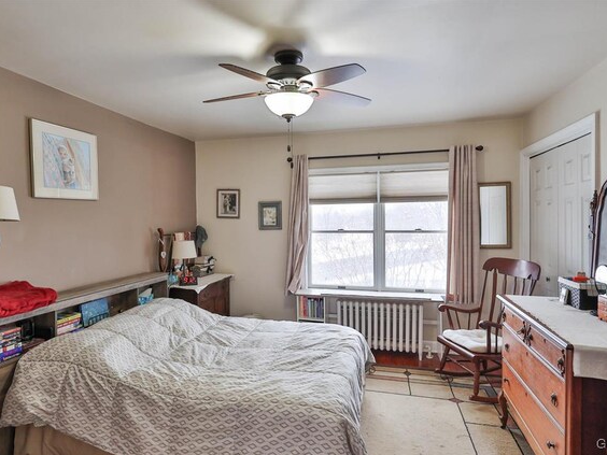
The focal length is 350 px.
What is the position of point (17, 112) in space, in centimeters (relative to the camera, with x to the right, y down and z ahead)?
(-197, -79, 232)

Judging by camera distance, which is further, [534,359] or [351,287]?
[351,287]

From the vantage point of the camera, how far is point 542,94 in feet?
9.87

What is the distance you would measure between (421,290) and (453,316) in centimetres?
43

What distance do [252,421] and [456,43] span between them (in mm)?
2393

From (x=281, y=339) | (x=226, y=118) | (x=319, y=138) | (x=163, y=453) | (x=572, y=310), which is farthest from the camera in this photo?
(x=319, y=138)

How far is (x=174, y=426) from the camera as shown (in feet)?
5.81

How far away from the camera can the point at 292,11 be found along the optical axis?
67.4 inches

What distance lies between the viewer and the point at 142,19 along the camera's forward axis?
1756mm

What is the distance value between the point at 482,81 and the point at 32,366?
3.60 m

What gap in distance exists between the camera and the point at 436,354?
3920 millimetres

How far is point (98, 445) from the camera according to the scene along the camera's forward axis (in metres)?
1.82

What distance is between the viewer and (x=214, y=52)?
6.95 ft

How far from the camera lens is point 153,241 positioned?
12.2 feet

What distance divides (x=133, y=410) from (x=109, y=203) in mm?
1986

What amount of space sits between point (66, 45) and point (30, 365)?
6.20 ft

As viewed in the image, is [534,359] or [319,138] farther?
[319,138]

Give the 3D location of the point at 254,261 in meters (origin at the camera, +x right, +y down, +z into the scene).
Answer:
(-0.63, 0.44, 4.43)

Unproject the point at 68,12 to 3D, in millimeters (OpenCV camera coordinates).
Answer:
(-1160, -1060, 1666)

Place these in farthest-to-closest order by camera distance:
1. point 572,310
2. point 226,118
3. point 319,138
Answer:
point 319,138
point 226,118
point 572,310

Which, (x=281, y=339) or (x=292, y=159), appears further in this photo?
(x=292, y=159)

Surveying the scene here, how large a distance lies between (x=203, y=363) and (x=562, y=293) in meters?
2.33

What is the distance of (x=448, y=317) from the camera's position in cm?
360
